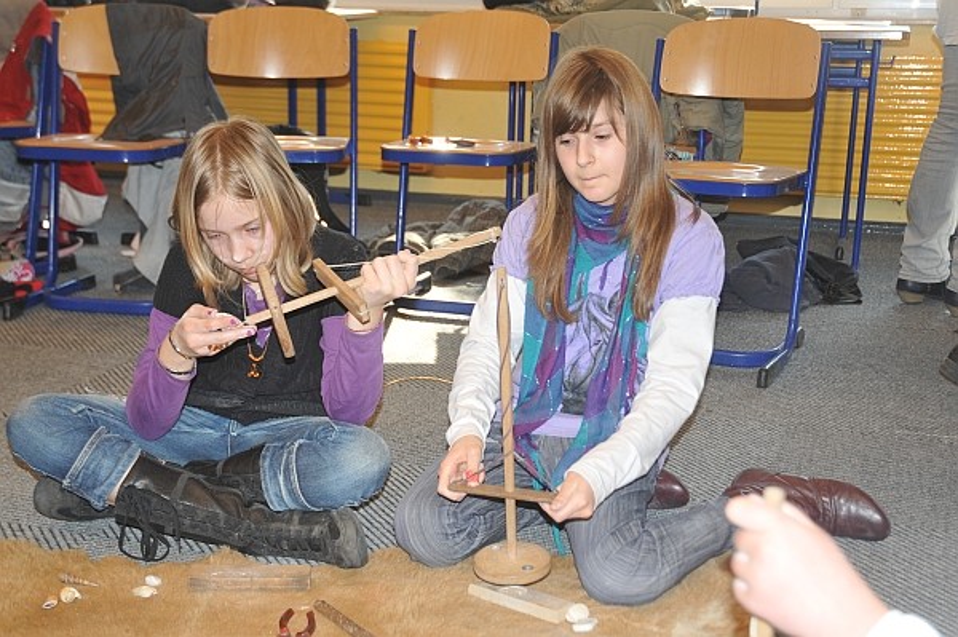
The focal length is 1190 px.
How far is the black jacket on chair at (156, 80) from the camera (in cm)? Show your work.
Opposite edges: (162, 4), (162, 138)
True size across the view: about 31.0 cm
Size in pixels = 138 - 4 = 134 px
Distance = focal length * true size / size in pixels = 1190 * 31.0 / 134 = 275.3 cm
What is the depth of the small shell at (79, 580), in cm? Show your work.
Opposite edges: (60, 577), (98, 585)
True size across the view: about 4.6 cm
Size in pixels = sqrt((98 - 60)^2 + (585 - 577)^2) = 39 px
Distance = focal length * true size / size in pixels = 1190 * 4.6 / 39 = 140.4 cm
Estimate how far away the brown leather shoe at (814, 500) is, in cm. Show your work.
Opposite edges: (738, 473), (890, 530)
True size across the view: about 20.6 cm
Size in pixels = sqrt((890 - 738)^2 + (530 - 473)^2) = 162 px
Distance = focal length * true size / size in pixels = 1190 * 20.6 / 162 = 151.3 cm
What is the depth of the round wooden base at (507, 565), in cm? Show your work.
Opposite edges: (472, 563), (551, 563)
True size across the view: about 9.1 cm
Size in pixels = 551 - 472 = 79 px
Distance = focal length * true size / size in pixels = 1190 * 9.1 / 79 = 137.1 cm
